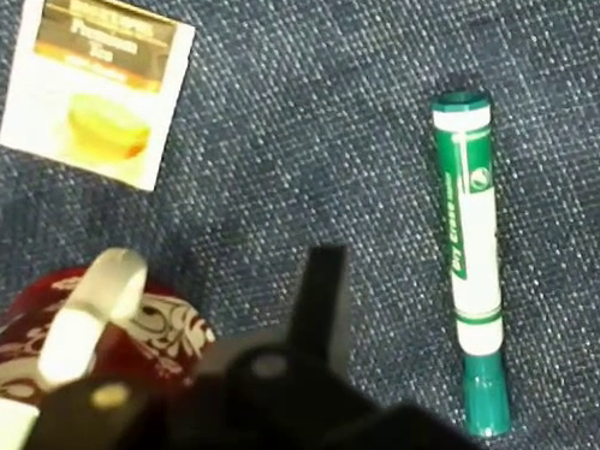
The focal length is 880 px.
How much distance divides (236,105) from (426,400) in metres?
0.137

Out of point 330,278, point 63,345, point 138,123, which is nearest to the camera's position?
point 330,278

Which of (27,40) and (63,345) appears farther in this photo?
(27,40)

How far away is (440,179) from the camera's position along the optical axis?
308 mm

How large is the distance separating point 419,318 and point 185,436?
0.229 metres

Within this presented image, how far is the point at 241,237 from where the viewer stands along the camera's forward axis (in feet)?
1.094

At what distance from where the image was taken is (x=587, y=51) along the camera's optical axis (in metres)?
0.290

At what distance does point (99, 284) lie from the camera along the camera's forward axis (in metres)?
0.263

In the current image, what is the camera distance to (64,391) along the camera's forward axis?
0.375 feet

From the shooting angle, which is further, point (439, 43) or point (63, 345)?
point (439, 43)

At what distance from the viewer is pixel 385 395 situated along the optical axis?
35.1cm

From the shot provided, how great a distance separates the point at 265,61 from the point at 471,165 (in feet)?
0.263

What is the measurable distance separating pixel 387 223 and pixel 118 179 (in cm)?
9.9

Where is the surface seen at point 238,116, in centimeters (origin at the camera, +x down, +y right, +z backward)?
(-3.9, -2.1, -31.7)

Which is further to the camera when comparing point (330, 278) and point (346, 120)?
point (346, 120)

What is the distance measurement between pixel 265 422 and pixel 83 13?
9.11 inches

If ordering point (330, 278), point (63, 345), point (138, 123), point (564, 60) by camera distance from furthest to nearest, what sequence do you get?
point (138, 123), point (564, 60), point (63, 345), point (330, 278)

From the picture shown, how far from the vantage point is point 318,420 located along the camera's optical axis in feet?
0.344

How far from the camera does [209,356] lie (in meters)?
0.337

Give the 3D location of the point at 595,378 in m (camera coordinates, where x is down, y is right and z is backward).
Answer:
(0.060, 0.115, -0.336)

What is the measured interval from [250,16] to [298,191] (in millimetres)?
65

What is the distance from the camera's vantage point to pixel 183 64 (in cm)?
31.0

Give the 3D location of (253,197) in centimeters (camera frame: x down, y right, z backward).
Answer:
(-1.0, -1.6, -32.7)
